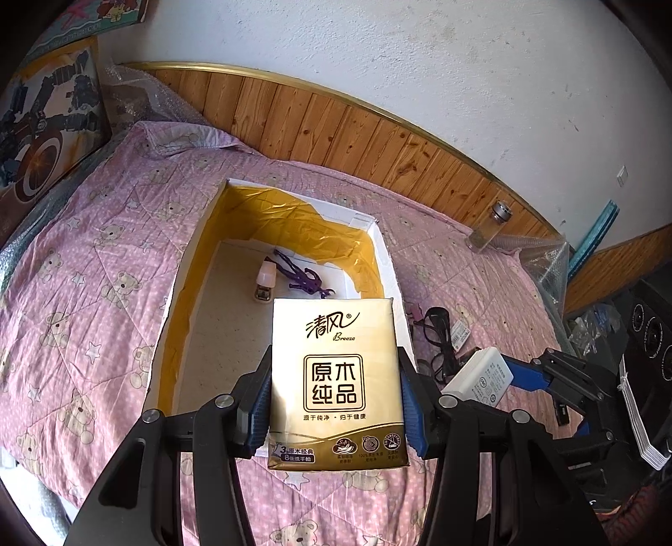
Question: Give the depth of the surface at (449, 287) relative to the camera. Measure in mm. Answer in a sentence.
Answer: The z-distance from the camera to the surface at (449, 287) is 552 millimetres.

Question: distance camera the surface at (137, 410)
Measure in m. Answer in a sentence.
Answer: The camera is separated from the surface at (137, 410) by 0.195 metres.

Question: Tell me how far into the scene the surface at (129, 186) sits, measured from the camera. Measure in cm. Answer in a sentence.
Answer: The surface at (129, 186) appears at a camera distance of 36.2 centimetres.

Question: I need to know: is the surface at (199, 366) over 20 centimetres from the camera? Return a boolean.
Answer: True

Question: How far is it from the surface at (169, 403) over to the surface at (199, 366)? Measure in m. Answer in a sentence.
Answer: The actual distance between the surface at (169, 403) and the surface at (199, 366) is close to 0.071 metres.

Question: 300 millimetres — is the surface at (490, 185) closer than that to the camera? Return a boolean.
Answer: False

